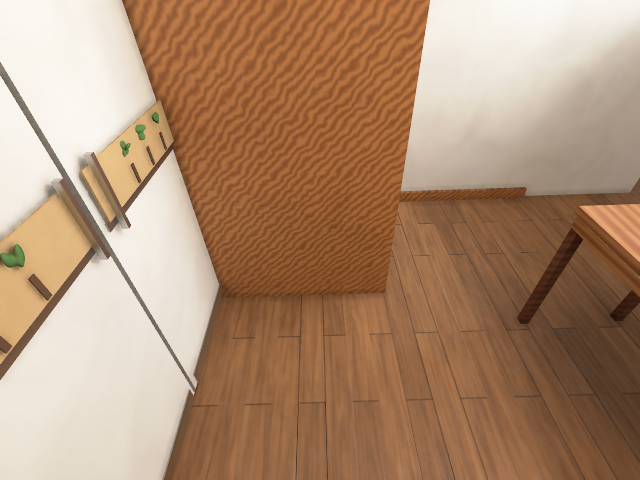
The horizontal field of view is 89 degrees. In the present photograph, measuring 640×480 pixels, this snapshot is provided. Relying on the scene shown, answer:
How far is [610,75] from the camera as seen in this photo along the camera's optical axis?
2.24 metres

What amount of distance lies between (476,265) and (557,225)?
0.89m

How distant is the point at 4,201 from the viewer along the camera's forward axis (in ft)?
2.16

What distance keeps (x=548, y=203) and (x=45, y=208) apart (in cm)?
328.6

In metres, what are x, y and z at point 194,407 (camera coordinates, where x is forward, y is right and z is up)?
(1.573, -0.607, -0.809)

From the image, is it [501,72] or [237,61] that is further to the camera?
[501,72]

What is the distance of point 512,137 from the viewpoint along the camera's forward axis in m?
2.52

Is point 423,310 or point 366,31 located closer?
point 366,31

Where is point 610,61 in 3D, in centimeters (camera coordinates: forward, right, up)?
(218.3, 194.8, 119.7)

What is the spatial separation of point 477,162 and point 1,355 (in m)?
2.90

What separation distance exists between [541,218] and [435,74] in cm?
143.6

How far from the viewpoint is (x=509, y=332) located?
1.84 metres

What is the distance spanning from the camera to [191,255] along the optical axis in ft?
5.23

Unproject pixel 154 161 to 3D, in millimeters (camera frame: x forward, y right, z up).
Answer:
(1220, -620, 294)

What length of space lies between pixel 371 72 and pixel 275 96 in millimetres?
383

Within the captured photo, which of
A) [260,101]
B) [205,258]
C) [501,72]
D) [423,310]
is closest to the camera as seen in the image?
[260,101]

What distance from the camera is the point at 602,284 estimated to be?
208.3cm

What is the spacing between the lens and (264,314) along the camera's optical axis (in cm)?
197.9

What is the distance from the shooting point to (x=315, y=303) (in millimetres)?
2031

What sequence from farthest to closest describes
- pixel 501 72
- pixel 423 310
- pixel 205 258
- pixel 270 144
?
1. pixel 501 72
2. pixel 423 310
3. pixel 205 258
4. pixel 270 144

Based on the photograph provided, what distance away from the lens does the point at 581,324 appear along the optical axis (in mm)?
1863

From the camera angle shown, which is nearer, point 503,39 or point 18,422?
point 18,422

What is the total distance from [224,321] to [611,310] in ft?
7.55
